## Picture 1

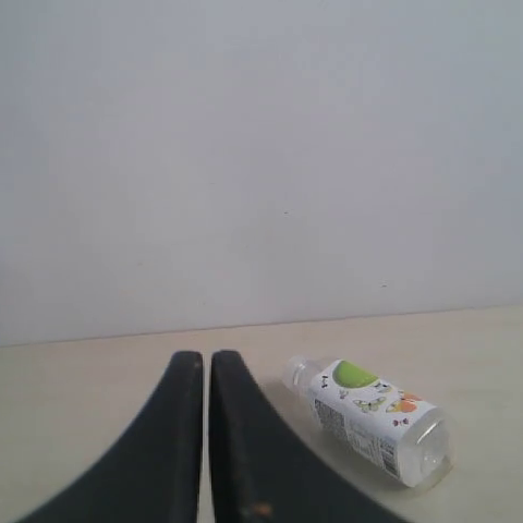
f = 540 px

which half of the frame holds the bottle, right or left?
Right.
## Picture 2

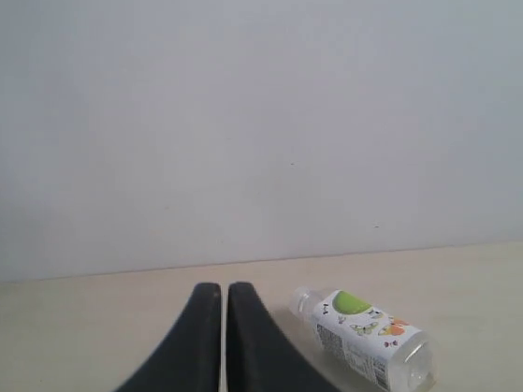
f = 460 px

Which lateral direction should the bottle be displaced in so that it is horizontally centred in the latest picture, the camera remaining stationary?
Left.
